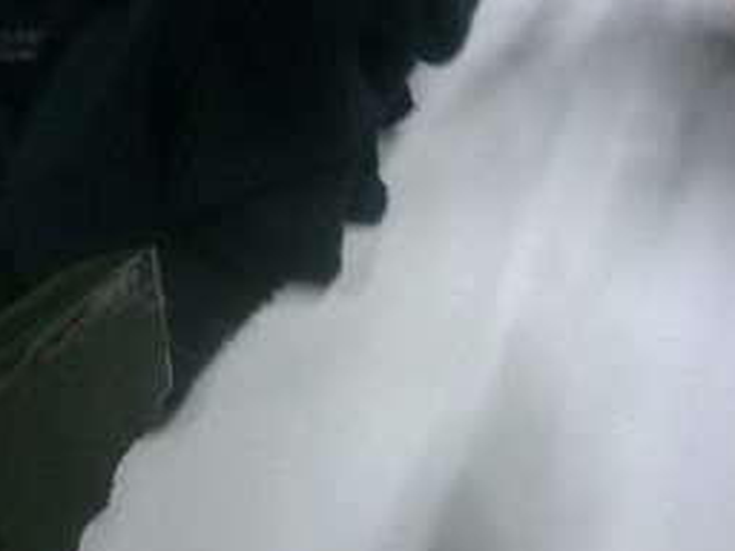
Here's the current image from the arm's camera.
Along the viewing direction, how far away is the spot at pixel (368, 305)? Approximately 20.5 cm.
I'd like the distance from the camera to the spot at pixel (578, 216). The depth is 22.9 cm.
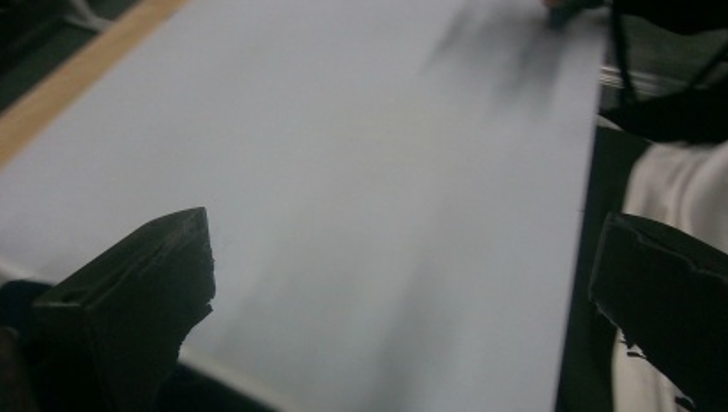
Along the viewing direction, how far away is the spot at pixel (594, 115)? Approximately 34.8 cm.
I'd like the distance from the camera to the spot at pixel (645, 230). The depth is 7.7 cm.
